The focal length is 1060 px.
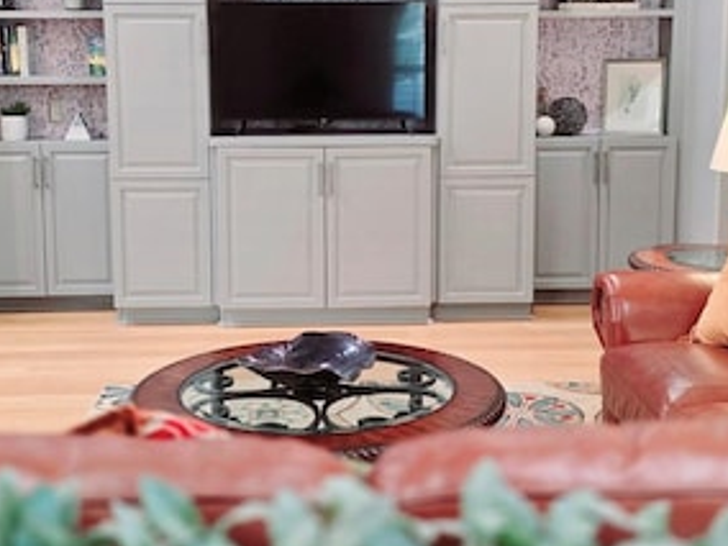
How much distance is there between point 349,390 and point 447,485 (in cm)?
178

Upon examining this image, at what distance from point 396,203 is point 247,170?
727 millimetres

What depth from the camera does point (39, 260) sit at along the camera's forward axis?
208 inches

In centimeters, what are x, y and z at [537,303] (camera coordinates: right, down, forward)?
(90, 16, 557)

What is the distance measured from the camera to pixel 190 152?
5017 mm

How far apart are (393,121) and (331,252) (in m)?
0.72

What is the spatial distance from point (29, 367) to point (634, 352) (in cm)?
264

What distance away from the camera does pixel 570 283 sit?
18.0 feet

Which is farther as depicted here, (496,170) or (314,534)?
(496,170)

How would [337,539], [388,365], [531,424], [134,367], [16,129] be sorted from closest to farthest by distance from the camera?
[337,539] < [388,365] < [531,424] < [134,367] < [16,129]

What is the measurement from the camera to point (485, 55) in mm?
4986

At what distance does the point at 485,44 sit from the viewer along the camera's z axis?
4979 mm

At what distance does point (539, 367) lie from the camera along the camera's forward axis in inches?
177

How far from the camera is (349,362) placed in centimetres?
277

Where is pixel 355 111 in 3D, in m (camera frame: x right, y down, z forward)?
(-0.04, -0.80, 5.15)

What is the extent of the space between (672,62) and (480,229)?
1.36 metres

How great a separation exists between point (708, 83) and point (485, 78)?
1048 mm

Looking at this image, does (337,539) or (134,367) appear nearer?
(337,539)

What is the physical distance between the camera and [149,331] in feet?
16.5

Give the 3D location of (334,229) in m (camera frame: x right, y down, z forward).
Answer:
(-0.14, -0.21, 5.05)

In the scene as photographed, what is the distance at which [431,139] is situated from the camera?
5.01 m

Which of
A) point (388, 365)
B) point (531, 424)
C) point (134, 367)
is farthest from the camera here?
point (134, 367)

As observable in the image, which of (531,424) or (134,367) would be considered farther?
(134,367)
